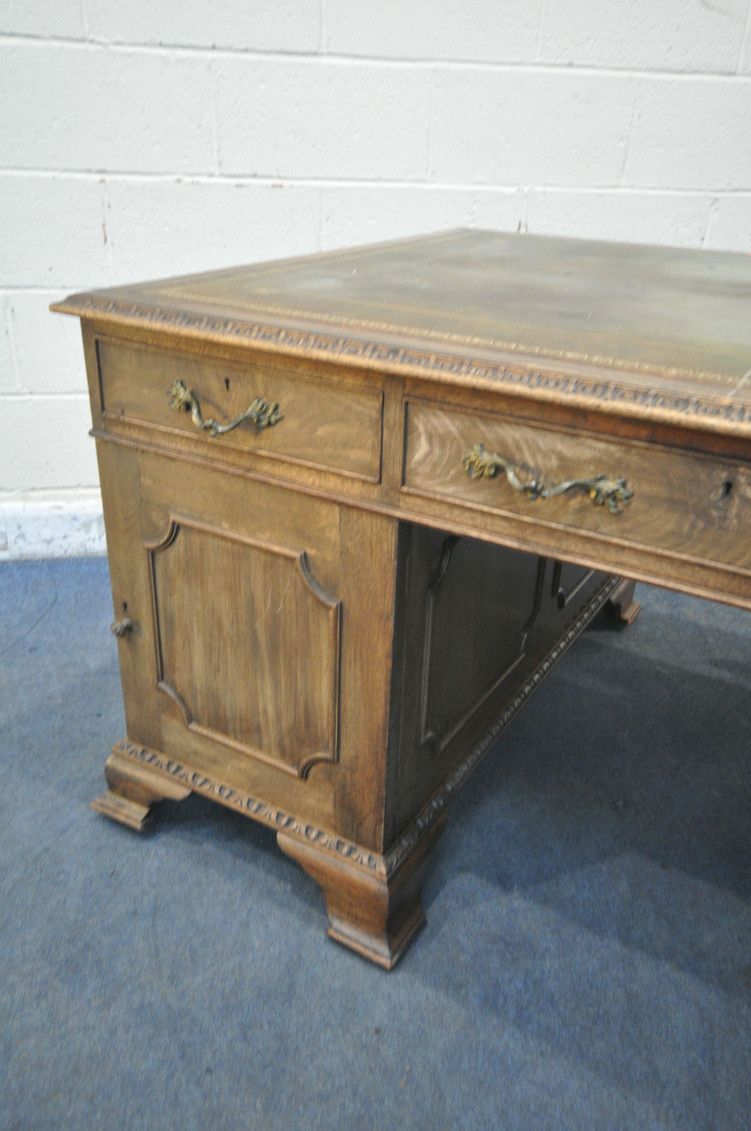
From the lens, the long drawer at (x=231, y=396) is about 1.48 m away.
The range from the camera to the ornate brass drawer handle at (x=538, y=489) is 1.30 m.
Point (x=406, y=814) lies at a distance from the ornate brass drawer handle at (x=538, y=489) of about 0.54 m.
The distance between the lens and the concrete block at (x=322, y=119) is 2.38 m.
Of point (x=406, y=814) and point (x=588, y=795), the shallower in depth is point (x=406, y=814).
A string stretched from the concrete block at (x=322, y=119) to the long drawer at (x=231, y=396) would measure 1.11 m.
